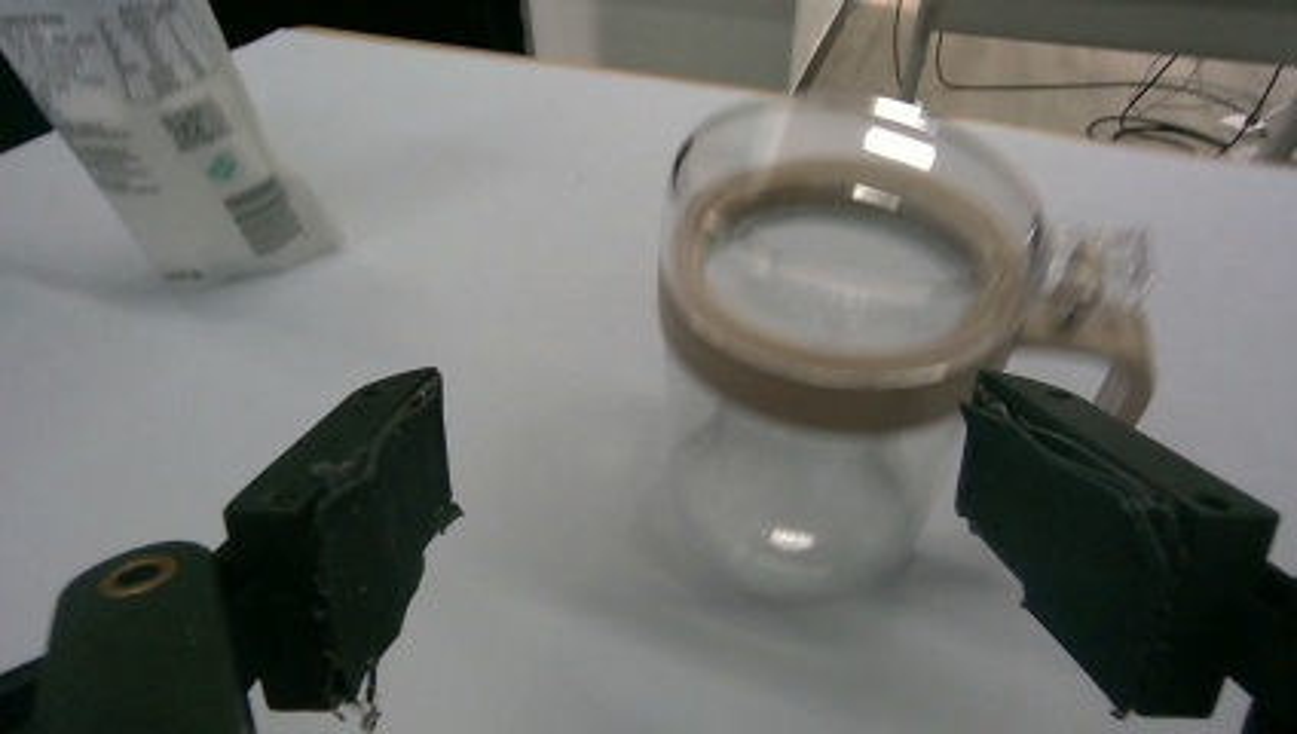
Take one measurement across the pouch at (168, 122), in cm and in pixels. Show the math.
Actual span: about 6.7 cm
Endpoints: (86, 168), (239, 84)
Apparent span = sqrt((239 - 86)^2 + (168 - 84)^2) = 175 px
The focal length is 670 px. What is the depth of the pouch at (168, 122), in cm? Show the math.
Distance = focal length * actual span / apparent span = 670 * 6.7 / 175 = 25.7 cm
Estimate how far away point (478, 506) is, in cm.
21.5
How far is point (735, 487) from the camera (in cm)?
21.5
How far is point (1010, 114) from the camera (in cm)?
171.7
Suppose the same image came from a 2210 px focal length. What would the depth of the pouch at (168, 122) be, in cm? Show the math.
Distance = focal length * actual span / apparent span = 2210 * 6.7 / 175 = 84.6 cm
